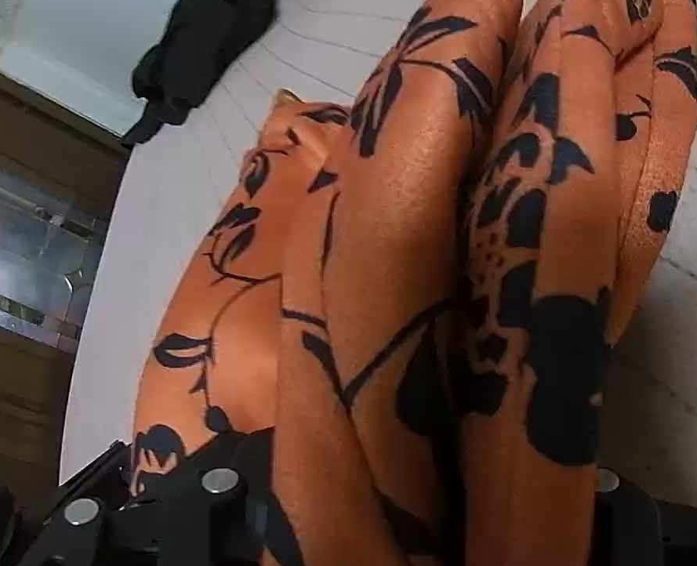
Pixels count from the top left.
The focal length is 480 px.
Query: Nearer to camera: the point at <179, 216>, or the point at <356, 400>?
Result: the point at <356, 400>
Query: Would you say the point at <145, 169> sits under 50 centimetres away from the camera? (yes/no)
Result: no
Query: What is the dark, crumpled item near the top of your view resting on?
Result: It is resting on the pale surface.
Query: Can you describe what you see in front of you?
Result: A bunched orange cloth with a dark floral pattern fills much of the view, with black gripper parts below it, a pale surface behind it and a dark cloth-like item near the top.
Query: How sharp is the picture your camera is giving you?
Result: Somewhat soft and grainy
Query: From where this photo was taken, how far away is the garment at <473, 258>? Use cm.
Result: approximately 7.1 centimetres
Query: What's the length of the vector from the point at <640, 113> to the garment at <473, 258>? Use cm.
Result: approximately 4.9 centimetres
